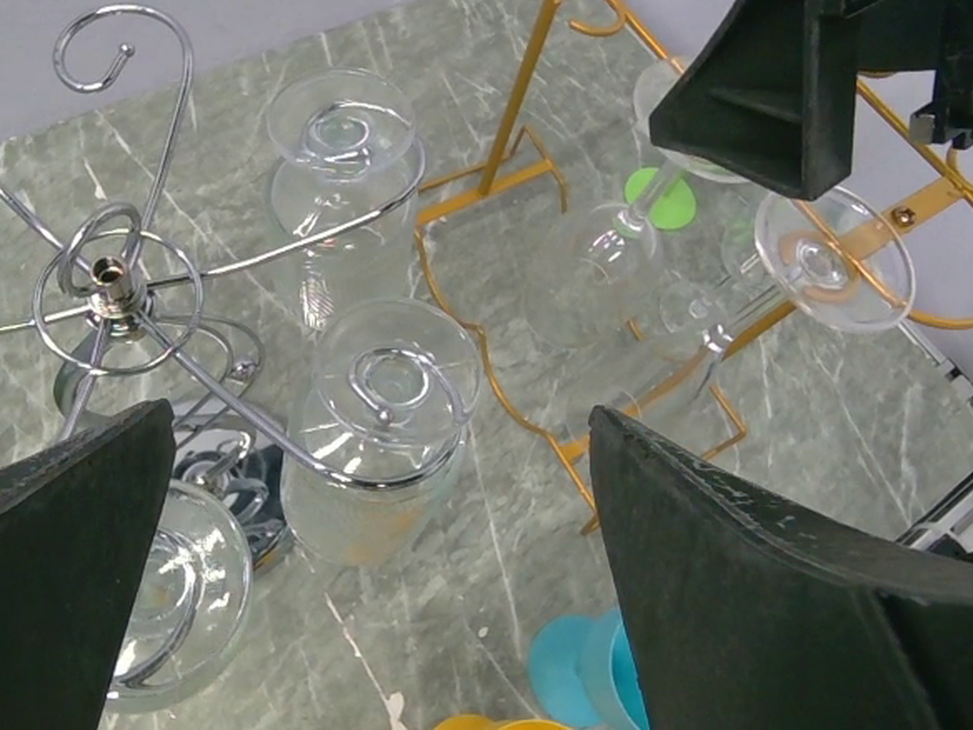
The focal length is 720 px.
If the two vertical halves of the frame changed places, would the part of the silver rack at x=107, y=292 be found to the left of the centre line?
no
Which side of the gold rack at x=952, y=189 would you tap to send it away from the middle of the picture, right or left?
left
